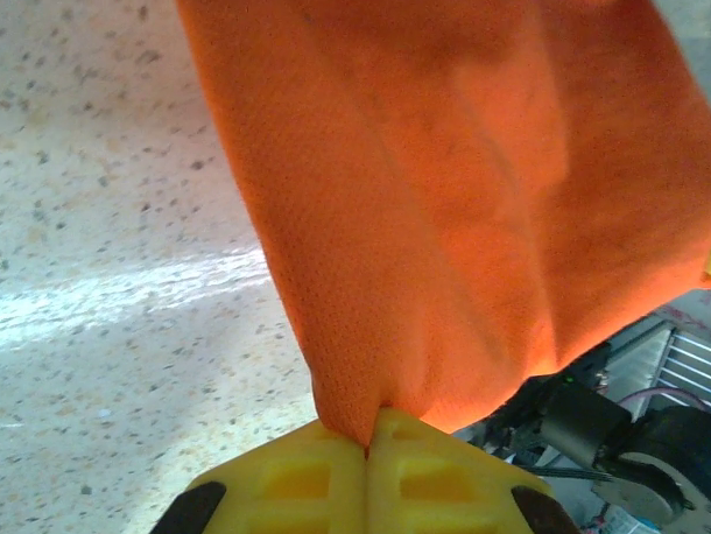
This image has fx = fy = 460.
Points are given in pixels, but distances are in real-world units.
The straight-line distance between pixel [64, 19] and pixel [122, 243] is 7 centimeters.
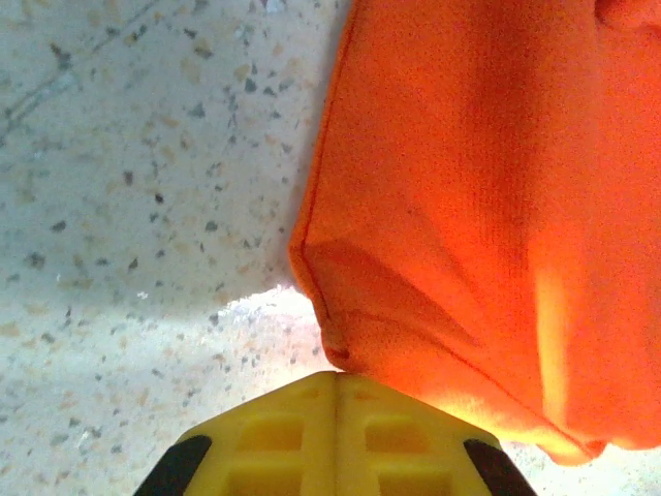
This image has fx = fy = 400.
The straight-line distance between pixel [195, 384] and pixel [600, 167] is 14 centimeters.
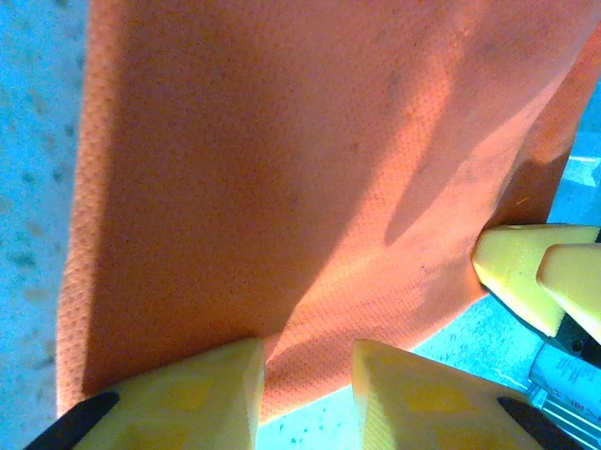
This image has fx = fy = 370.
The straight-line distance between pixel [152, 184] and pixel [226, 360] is 4 centimeters.
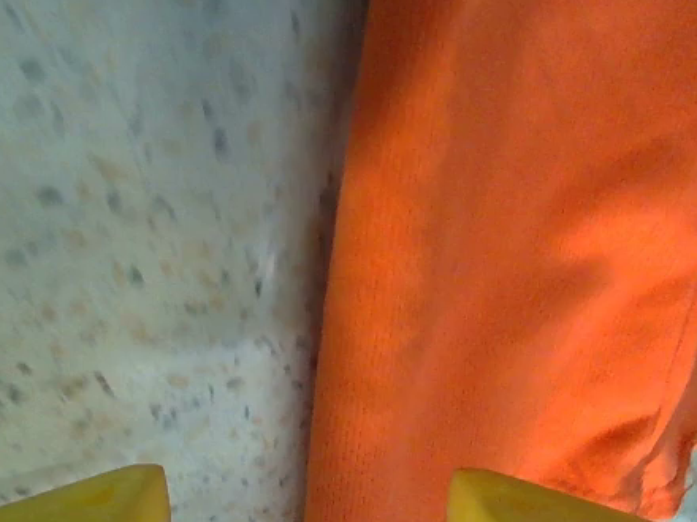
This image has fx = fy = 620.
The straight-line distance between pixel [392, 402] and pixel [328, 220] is 3 centimeters.
